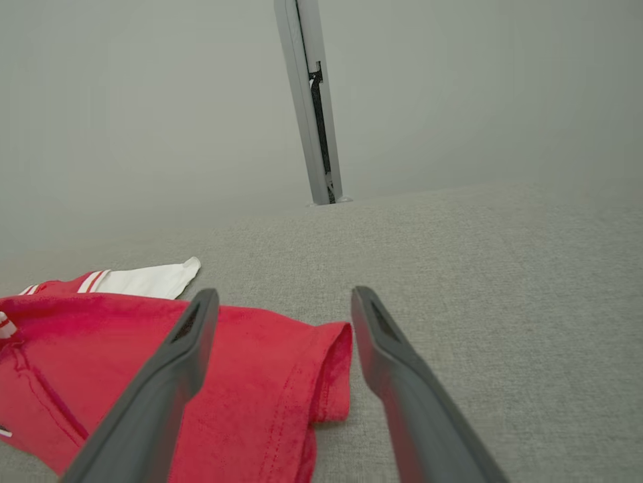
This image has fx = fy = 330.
[INFO] distance from the spot at (x=303, y=452) to the spot at (x=224, y=185) (cm): 64
[INFO] distance between the spot at (x=263, y=355) and the spot at (x=589, y=102) (cm): 71
[INFO] distance between the spot at (x=110, y=219) and the spot at (x=262, y=439) (cm): 79
